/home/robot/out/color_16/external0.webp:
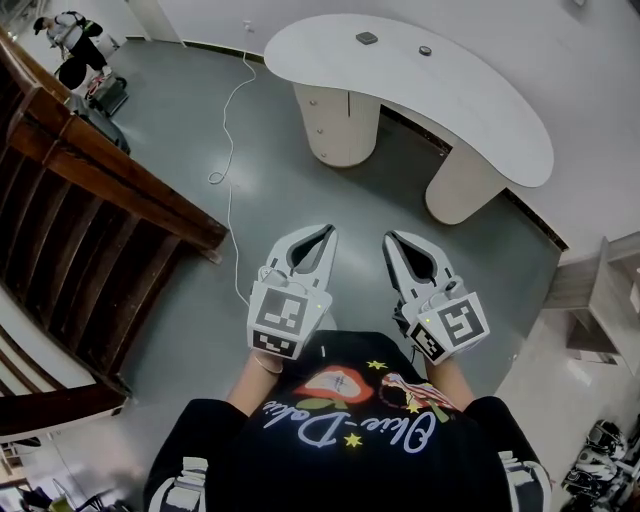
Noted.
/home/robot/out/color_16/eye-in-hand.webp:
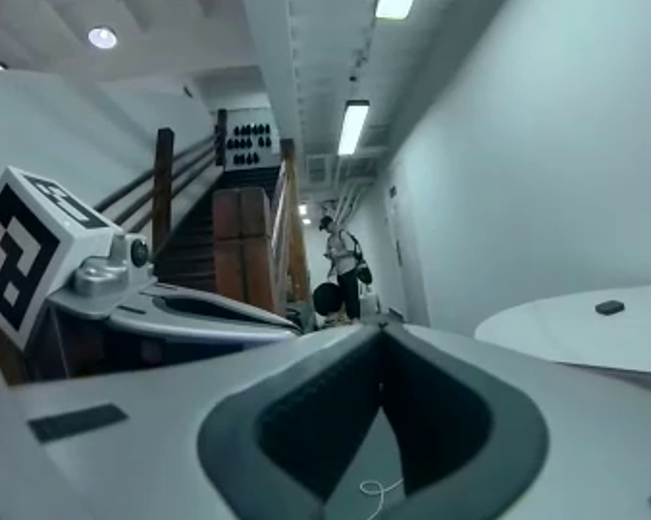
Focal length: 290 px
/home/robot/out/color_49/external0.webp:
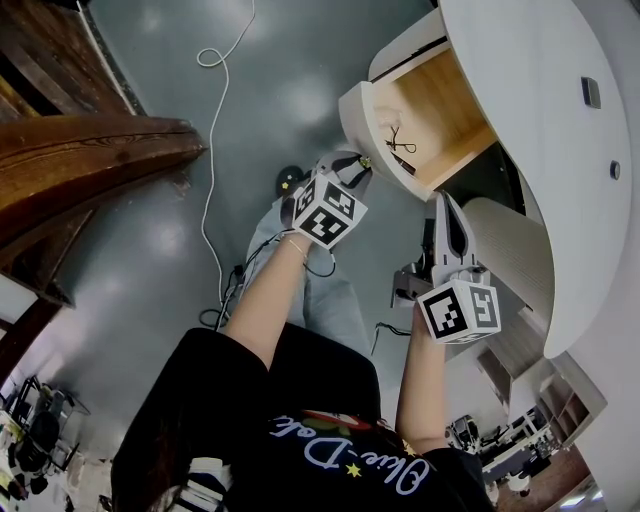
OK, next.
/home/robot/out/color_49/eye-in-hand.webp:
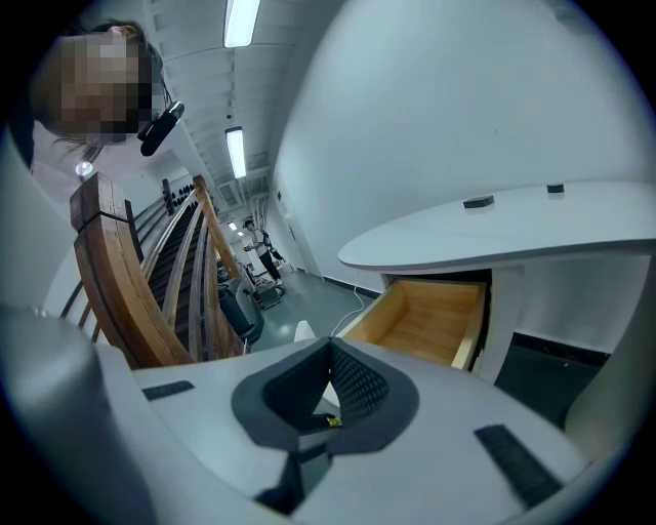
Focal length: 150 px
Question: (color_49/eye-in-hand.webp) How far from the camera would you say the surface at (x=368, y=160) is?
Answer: Its depth is about 0.88 metres.

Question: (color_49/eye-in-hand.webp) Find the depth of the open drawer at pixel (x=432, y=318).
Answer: The camera is 0.35 metres from the open drawer at pixel (x=432, y=318).

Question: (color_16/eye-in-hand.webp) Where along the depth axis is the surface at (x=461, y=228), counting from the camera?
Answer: Around 2.03 metres.

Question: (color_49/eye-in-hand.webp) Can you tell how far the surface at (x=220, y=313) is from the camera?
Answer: 1.18 metres, roughly.

